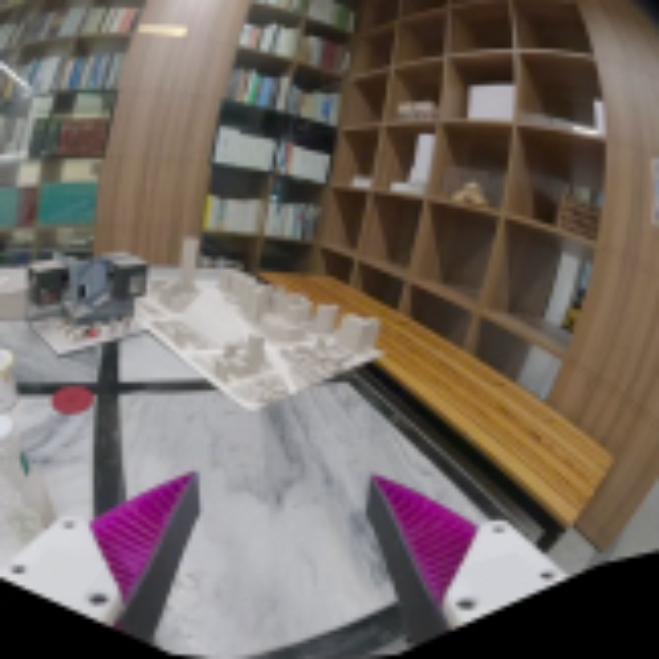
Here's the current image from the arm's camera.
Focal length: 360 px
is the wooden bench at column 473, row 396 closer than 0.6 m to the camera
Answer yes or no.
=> No.
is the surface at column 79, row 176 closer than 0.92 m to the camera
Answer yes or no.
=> No.
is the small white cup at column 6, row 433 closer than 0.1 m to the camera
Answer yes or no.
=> No.
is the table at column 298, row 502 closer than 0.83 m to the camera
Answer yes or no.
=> Yes.
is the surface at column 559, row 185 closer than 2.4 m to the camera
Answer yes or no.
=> Yes.
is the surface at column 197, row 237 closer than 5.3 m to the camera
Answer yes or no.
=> Yes.
